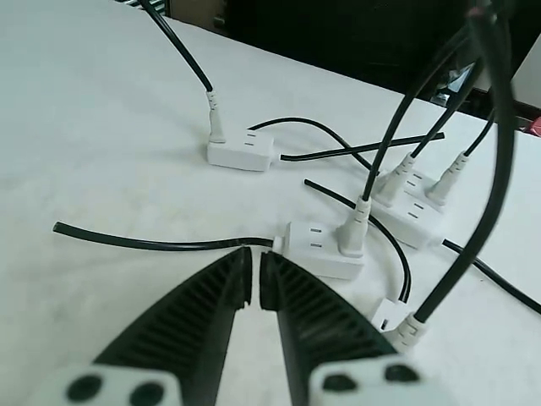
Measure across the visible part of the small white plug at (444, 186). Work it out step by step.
True span ≈ 3.4 cm
Edge pixels: (432, 200), (466, 163)
Apparent span = sqrt((466 - 432)^2 + (200 - 163)^2) = 50 px
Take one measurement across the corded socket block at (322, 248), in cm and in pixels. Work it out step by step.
True span ≈ 5.1 cm
Edge pixels: (286, 228), (360, 270)
Apparent span = sqrt((360 - 286)^2 + (270 - 228)^2) = 85 px
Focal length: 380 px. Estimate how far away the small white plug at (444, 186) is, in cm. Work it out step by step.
Depth = focal length * true span / apparent span = 380 * 3.4 / 50 = 25.8 cm
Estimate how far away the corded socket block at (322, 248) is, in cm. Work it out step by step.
Depth = focal length * true span / apparent span = 380 * 5.1 / 85 = 22.8 cm
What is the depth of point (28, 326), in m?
0.188
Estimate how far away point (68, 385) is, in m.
0.069
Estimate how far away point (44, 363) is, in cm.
17.8
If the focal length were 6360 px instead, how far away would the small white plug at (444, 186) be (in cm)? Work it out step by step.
Depth = focal length * true span / apparent span = 6360 * 3.4 / 50 = 432.5 cm
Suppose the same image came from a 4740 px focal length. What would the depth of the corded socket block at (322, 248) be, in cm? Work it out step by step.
Depth = focal length * true span / apparent span = 4740 * 5.1 / 85 = 284.4 cm
